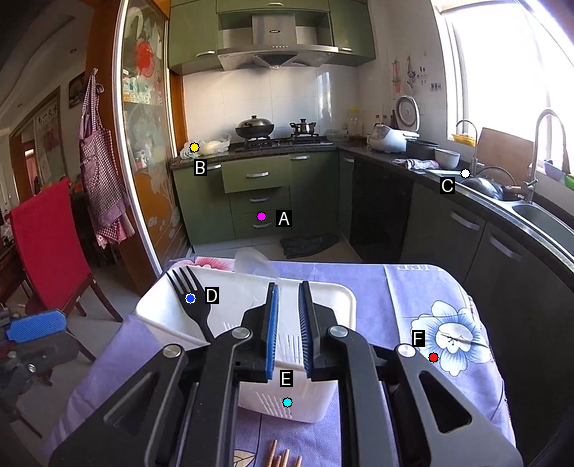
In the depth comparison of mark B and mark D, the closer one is mark D.
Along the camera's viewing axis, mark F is 0.212 m out.
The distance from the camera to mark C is 0.797 m.
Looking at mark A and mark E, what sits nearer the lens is mark E.
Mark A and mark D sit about 1.612 m from each other.
